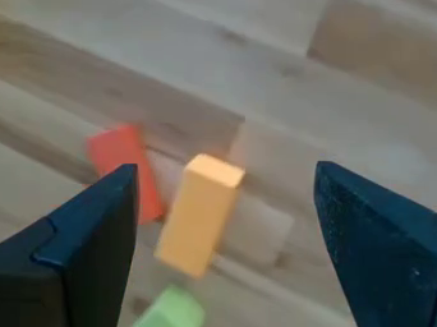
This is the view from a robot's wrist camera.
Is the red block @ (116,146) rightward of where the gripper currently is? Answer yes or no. No.
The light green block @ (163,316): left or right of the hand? Left, as far as I can tell.
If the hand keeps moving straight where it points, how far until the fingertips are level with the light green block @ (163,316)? Around 3.6 inches forward.
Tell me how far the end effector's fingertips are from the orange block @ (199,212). Looks like 4.9 inches.
